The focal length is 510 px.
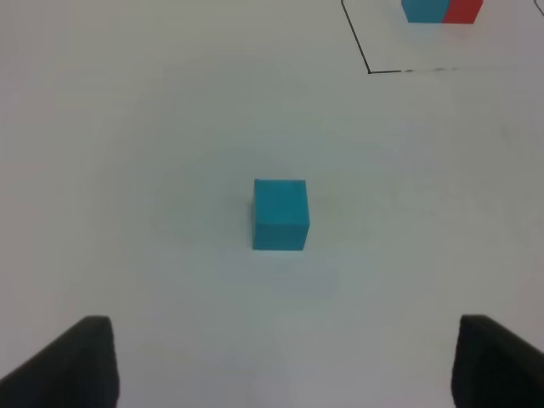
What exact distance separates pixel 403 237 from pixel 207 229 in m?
0.158

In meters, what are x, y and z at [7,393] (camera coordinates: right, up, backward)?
(-0.045, -0.031, -0.086)

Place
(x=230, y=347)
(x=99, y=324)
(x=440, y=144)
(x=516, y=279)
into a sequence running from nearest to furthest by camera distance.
1. (x=99, y=324)
2. (x=230, y=347)
3. (x=516, y=279)
4. (x=440, y=144)

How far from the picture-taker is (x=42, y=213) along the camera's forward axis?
393 millimetres

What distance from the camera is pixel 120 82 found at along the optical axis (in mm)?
489

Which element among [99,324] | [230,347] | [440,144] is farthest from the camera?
[440,144]

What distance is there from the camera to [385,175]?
1.507 ft

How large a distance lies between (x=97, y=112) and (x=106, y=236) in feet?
0.440

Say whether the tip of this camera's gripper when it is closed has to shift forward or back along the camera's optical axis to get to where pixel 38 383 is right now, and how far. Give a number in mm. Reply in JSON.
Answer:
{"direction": "back", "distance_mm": 35}

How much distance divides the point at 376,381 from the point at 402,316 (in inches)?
2.12

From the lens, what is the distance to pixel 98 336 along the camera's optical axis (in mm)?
109

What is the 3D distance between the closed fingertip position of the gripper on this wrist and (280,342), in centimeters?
23.9

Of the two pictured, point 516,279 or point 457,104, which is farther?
point 457,104

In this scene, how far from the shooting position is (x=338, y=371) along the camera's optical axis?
0.347 m

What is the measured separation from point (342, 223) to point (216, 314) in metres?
0.129

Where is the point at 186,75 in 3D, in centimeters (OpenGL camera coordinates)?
(-8.8, 12.9, -50.6)

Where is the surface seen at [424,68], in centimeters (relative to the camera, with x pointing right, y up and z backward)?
(15.9, 14.9, -55.8)

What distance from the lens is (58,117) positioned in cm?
45.3

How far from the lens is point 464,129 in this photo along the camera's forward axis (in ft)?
1.665

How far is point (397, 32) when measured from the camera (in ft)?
1.938

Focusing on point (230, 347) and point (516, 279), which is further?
point (516, 279)

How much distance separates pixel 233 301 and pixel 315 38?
328mm

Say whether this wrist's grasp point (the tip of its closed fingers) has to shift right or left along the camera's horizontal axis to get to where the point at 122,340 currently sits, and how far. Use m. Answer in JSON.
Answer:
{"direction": "left", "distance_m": 0.105}

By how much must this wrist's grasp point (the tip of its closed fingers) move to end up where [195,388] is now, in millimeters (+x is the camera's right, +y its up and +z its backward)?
(-55, -85, -206)

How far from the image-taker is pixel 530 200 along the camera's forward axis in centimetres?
46.3

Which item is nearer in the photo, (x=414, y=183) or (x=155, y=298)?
(x=155, y=298)

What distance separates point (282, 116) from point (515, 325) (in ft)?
0.868
